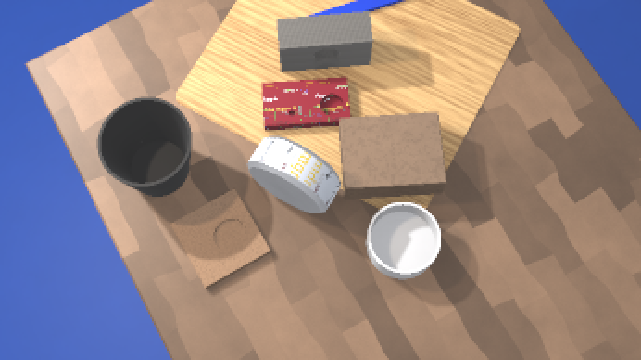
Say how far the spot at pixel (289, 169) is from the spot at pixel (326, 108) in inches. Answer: 5.0 inches
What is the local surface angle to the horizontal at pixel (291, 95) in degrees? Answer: 0°
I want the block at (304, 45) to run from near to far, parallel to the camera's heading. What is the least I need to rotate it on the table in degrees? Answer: 84°
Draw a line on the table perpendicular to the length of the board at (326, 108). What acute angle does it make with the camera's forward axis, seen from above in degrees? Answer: 4°
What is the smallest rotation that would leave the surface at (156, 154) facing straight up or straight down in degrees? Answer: 0°
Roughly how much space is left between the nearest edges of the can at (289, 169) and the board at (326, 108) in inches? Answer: 1.2 inches
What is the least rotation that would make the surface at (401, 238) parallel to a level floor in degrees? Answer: 0°
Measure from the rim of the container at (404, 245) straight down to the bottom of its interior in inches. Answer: 0.9 inches
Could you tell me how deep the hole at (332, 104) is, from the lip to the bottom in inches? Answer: 0.3 inches
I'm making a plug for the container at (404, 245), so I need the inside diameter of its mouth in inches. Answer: 2.5 inches
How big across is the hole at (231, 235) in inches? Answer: 1.3 inches
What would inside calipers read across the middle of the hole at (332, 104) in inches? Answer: 0.9 inches
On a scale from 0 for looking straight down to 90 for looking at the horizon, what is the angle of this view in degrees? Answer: 18°
